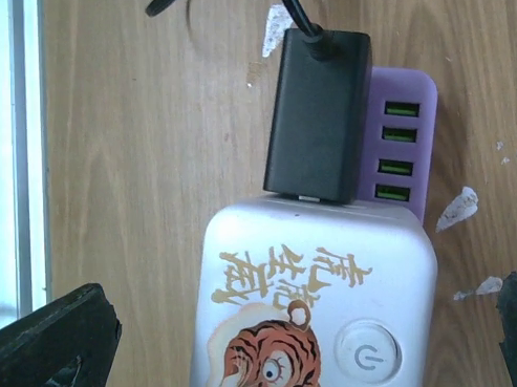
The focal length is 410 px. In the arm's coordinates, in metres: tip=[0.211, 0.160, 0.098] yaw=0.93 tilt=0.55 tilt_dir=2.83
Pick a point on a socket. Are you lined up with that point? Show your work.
Socket: pixel (315, 309)
Going straight down, the gripper lands at: (307, 305)
Gap right in the picture ≈ 0.001 m
Gap up in the picture ≈ 0.000 m
Picture right, in the arm's axes = (cos(yaw), sin(yaw)) = (cos(0.93), sin(0.93)) = (0.598, 0.802)
Picture up, in the arm's axes = (-sin(yaw), cos(yaw)) = (-0.802, 0.598)
Move = gap right × picture right + gap up × picture up = 0.001 × (0.598, 0.802) + 0.000 × (-0.802, 0.598) = (0.001, 0.001) m
Goal = tip + move = (0.211, 0.160) + (0.001, 0.001) = (0.212, 0.161) m
Distance to move = √(0.001² + 0.001²) = 0.001 m
Lined up (within 0.02 m)? 0.001 < 0.02, so yes
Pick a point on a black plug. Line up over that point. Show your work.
Black plug: pixel (317, 115)
Going straight down, the gripper lands at: (307, 305)
Gap right in the picture ≈ -0.001 m
Gap up in the picture ≈ 0.048 m
Picture right, in the arm's axes = (cos(yaw), sin(yaw)) = (cos(0.93), sin(0.93)) = (0.598, 0.802)
Picture up, in the arm's axes = (-sin(yaw), cos(yaw)) = (-0.802, 0.598)
Move = gap right × picture right + gap up × picture up = -0.001 × (0.598, 0.802) + 0.048 × (-0.802, 0.598) = (-0.039, 0.028) m
Goal = tip + move = (0.211, 0.160) + (-0.039, 0.028) = (0.172, 0.188) m
Distance to move = √((-0.039)² + 0.028²) = 0.048 m
Lined up already (within 0.02 m)? 0.048 ≥ 0.02, so no
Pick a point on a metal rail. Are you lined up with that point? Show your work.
Metal rail: pixel (0, 121)
Going straight down, the gripper lands at: (307, 305)
Gap right in the picture ≈ -0.193 m
Gap up in the picture ≈ 0.067 m
Picture right, in the arm's axes = (cos(yaw), sin(yaw)) = (cos(0.93), sin(0.93)) = (0.598, 0.802)
Picture up, in the arm's axes = (-sin(yaw), cos(yaw)) = (-0.802, 0.598)
Move = gap right × picture right + gap up × picture up = -0.193 × (0.598, 0.802) + 0.067 × (-0.802, 0.598) = (-0.169, -0.115) m
Goal = tip + move = (0.211, 0.160) + (-0.169, -0.115) = (0.042, 0.045) m
Distance to move = √((-0.169)² + (-0.115)²) = 0.204 m
Lined up (within 0.02 m)? 0.204 ≥ 0.02, so no
